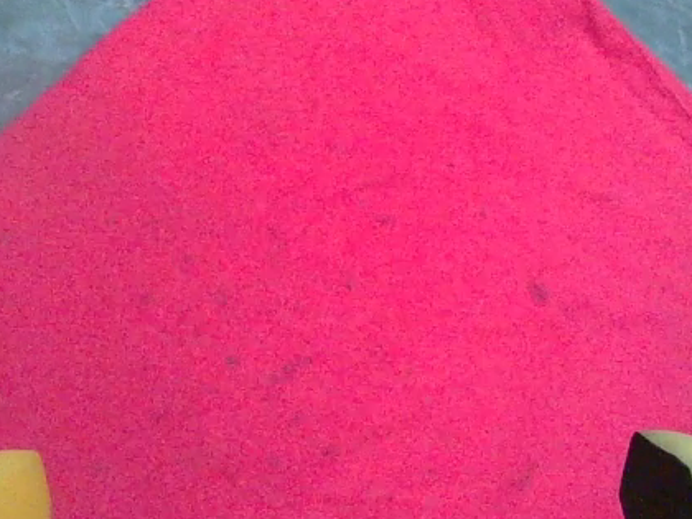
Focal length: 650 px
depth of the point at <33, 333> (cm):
20.0
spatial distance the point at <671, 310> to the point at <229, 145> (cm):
23.5
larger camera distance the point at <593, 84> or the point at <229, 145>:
point at <593, 84>
